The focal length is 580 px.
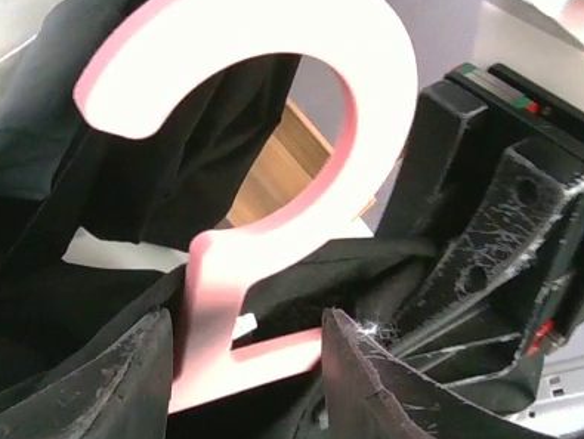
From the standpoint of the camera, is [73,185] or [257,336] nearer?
[257,336]

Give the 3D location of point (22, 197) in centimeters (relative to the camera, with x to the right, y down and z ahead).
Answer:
(-21.0, -1.7, 43.6)

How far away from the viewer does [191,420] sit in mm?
195

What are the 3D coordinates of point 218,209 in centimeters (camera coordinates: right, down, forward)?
(-7.6, -1.0, 59.1)

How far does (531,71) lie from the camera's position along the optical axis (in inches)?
7.15

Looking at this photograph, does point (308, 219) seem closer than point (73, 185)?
Yes

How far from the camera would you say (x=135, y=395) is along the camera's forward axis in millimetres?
95

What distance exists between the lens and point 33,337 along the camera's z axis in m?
0.414

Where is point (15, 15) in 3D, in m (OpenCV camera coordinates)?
(-0.179, -0.132, 0.368)

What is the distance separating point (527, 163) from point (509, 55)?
4.2 cm

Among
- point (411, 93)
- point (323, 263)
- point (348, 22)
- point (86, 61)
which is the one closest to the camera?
point (348, 22)

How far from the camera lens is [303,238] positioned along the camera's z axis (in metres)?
0.149

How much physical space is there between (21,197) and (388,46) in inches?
15.30

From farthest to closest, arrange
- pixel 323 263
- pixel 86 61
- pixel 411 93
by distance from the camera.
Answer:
pixel 86 61 → pixel 323 263 → pixel 411 93

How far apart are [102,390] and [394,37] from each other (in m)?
0.089

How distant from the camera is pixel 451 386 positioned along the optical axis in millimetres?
218

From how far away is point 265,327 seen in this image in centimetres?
18.0

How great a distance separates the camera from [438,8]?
2.364 feet

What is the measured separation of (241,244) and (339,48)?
51 mm

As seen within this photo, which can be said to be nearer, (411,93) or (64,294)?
(411,93)

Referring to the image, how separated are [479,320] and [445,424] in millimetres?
140

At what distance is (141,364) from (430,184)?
0.399ft

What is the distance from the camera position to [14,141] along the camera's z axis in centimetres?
39.5
